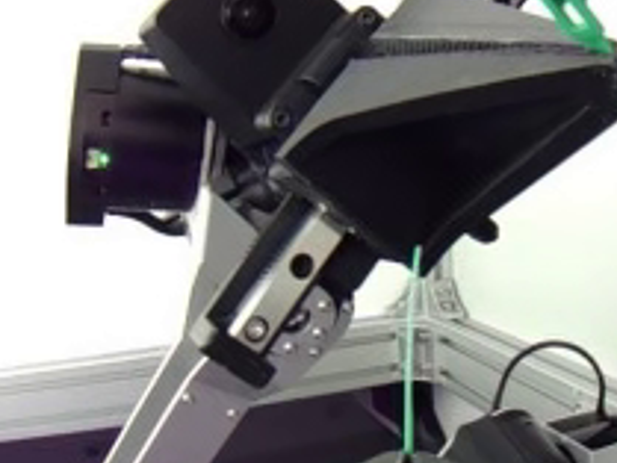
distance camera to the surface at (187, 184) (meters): 0.246
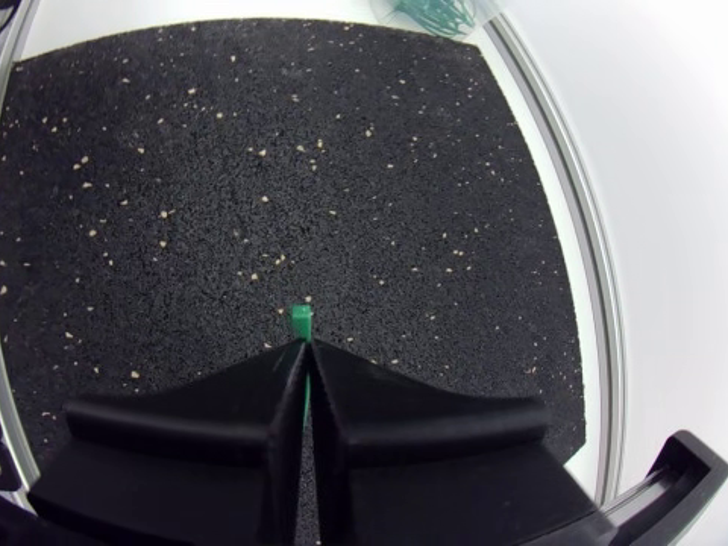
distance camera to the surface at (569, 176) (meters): 0.444
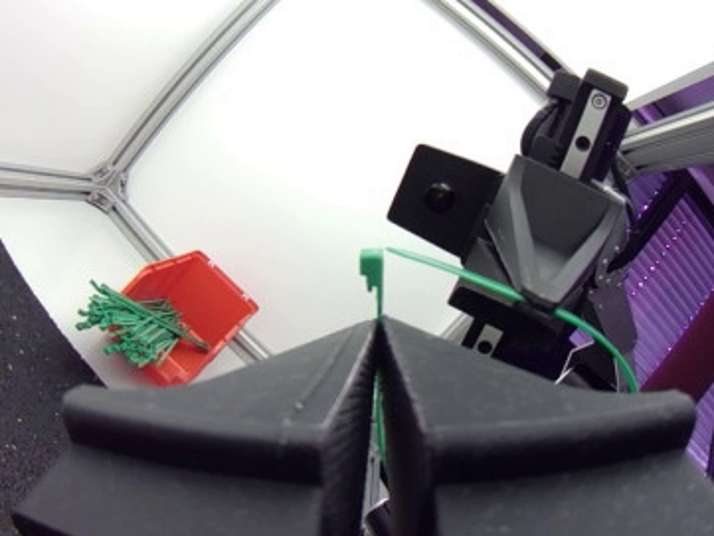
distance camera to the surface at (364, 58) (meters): 0.771
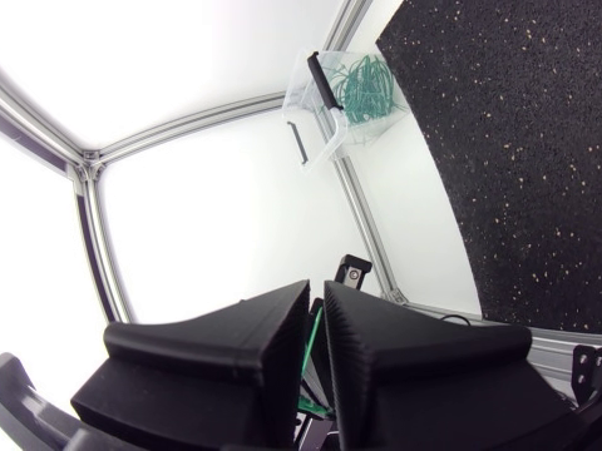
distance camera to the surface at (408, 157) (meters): 0.550
